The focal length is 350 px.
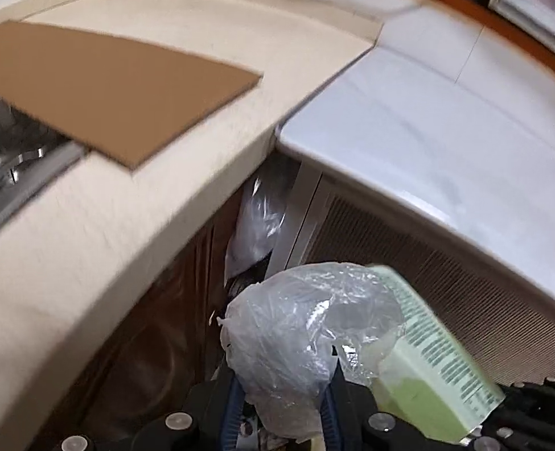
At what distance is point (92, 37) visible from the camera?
1.156 feet

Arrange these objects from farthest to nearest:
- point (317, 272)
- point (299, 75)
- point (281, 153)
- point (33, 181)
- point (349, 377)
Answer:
point (299, 75) > point (281, 153) > point (33, 181) > point (317, 272) > point (349, 377)

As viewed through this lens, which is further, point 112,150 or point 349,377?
point 112,150

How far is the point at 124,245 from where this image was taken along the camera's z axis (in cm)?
17.3

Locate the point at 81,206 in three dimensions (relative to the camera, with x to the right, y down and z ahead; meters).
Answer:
(-0.115, -0.014, 0.184)

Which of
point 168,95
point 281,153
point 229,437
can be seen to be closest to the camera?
point 229,437

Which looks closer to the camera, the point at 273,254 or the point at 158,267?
the point at 158,267

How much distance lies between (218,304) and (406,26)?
53.9 cm

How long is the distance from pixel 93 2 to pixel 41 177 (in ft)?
1.825

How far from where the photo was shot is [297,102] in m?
0.317

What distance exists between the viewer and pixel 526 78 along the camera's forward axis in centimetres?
44.3

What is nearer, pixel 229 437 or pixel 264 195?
pixel 229 437

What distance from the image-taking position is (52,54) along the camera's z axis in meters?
0.312

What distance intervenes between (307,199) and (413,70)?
0.353 m

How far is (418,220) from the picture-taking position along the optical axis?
255 millimetres

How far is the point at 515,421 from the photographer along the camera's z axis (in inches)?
4.90

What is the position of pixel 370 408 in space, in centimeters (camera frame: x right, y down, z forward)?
(2.5, 4.8, 8.2)

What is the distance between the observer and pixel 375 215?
277mm

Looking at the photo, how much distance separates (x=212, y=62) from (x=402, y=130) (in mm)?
204

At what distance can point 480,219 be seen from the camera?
0.271m

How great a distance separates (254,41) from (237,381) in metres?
0.432

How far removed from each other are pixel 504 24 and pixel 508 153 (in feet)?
0.782

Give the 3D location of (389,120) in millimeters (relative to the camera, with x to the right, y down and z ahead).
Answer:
(116, -112, 345)
